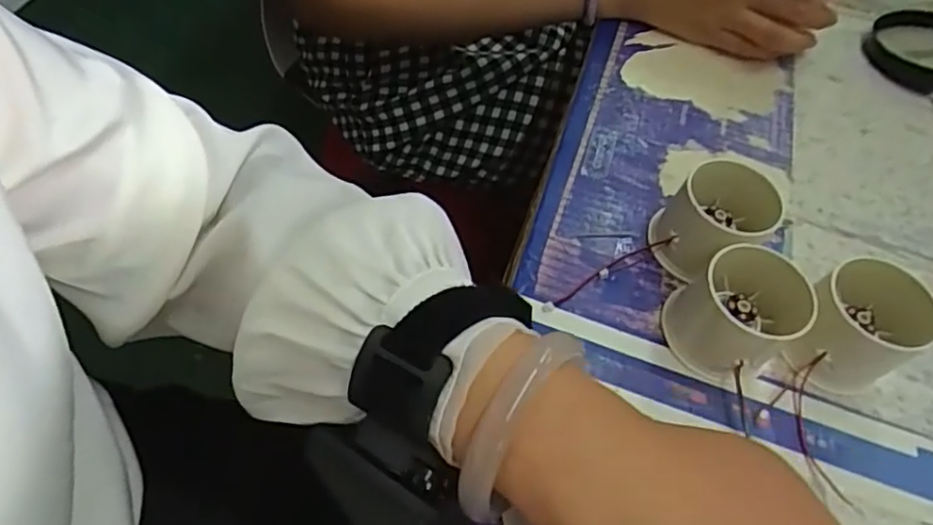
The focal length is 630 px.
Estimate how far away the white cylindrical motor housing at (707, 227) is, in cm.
34.6
